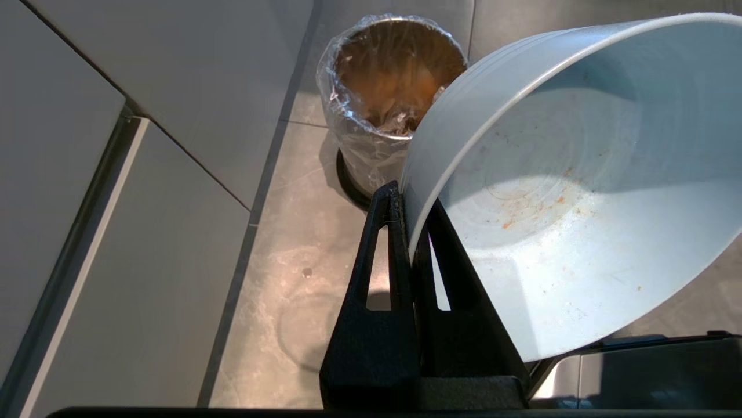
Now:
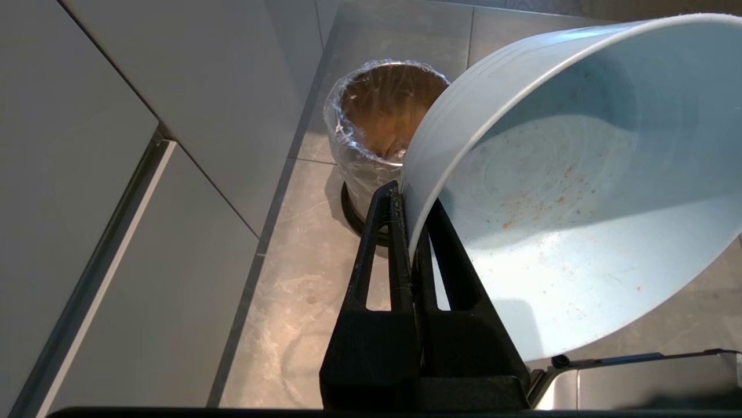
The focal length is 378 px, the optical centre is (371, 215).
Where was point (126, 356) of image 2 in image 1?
[112, 352]
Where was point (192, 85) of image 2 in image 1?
[164, 50]
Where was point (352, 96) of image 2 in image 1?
[348, 57]
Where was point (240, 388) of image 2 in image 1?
[237, 360]
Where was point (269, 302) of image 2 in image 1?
[264, 274]
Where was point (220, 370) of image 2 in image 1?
[216, 342]
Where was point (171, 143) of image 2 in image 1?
[144, 120]
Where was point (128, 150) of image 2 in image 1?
[91, 134]
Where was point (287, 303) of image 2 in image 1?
[282, 275]
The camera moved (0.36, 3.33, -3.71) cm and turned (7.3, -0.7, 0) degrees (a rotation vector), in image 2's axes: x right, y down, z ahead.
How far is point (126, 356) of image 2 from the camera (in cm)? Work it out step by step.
Same point in image 1: (112, 352)
Lens distortion: small
Without the rotation = (112, 352) rotated by (-7.3, 0.7, 0) degrees = (104, 408)
Parallax in y = 408 - 356 = 52 px
Pixels from centre = 408 - 215 = 193 px
Depth = (focal length · move down - pixels from centre · move ahead) / parallax = (378 · 3.33 - 193 · (-3.71)) / 52 = (1258.74 - (-716.03)) / 52 = 1974.77 / 52 = 38.0 cm
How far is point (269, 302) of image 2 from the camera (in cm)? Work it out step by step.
Same point in image 1: (264, 274)
Lens distortion: small
Without the rotation = (264, 274) rotated by (-7.3, 0.7, 0) degrees = (266, 324)
Parallax in y = 324 - 302 = 22 px
Pixels from centre = 324 - 215 = 109 px
Depth = (focal length · move down - pixels from centre · move ahead) / parallax = (378 · 3.33 - 109 · (-3.71)) / 22 = (1258.74 - (-404.39)) / 22 = 1663.13 / 22 = 75.6 cm
